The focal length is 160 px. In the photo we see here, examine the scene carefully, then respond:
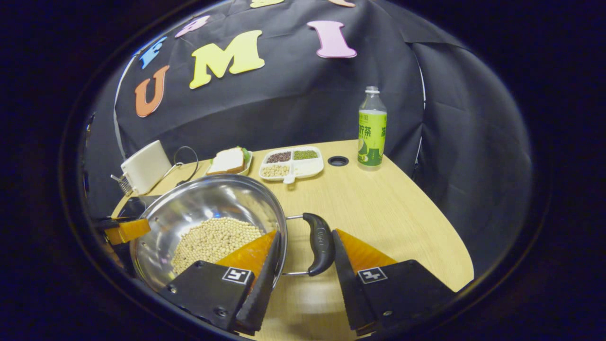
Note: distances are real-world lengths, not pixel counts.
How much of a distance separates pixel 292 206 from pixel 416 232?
22.4cm

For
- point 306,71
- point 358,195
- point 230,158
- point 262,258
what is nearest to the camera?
point 262,258

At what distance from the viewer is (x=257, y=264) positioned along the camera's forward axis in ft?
0.27

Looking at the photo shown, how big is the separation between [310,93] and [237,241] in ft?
2.01

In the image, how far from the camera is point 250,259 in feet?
0.29

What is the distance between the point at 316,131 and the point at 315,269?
2.016ft

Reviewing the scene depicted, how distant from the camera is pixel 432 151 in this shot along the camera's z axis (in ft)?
1.79

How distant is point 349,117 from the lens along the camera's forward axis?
1.977 feet

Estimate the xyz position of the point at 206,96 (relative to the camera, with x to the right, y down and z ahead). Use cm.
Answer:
(-42.6, -38.4, 47.4)

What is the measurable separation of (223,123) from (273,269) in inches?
25.97

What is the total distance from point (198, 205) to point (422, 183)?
0.97 metres

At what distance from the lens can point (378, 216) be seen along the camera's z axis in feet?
0.72

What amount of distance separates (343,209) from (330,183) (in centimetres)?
8.8

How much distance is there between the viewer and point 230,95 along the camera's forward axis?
0.50 m

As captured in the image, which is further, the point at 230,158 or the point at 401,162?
the point at 401,162

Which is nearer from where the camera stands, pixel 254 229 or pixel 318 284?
pixel 318 284

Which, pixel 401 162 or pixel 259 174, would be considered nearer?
pixel 259 174

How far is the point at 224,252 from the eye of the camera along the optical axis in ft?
0.55

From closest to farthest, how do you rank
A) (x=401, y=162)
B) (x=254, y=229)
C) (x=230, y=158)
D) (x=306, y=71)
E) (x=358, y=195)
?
(x=254, y=229) < (x=358, y=195) < (x=230, y=158) < (x=306, y=71) < (x=401, y=162)

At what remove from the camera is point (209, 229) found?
201mm

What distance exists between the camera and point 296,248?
0.633 feet

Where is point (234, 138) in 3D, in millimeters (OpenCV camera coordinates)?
(-312, -179, 605)

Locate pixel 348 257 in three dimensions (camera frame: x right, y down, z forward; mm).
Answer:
(31, 67, 90)
